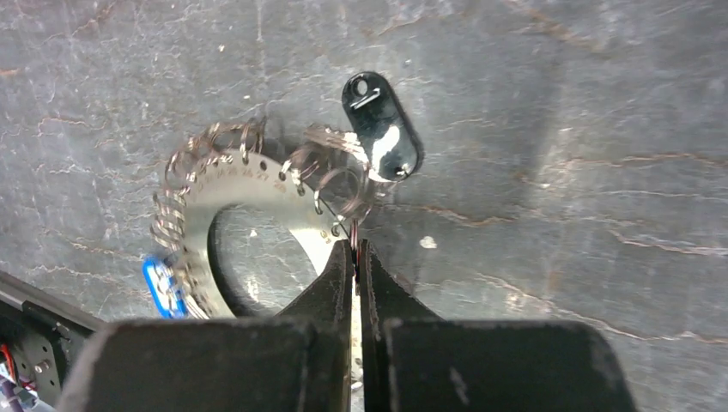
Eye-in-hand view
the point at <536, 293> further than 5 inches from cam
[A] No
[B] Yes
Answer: B
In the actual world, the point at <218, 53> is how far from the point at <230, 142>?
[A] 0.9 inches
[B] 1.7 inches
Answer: B
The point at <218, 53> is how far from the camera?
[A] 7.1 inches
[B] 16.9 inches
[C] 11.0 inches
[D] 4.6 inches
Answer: A
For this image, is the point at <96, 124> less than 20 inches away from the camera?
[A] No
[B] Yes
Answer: B
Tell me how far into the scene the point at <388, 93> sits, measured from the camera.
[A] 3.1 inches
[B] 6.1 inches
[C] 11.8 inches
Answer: B
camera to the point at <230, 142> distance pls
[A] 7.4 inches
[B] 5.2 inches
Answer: A
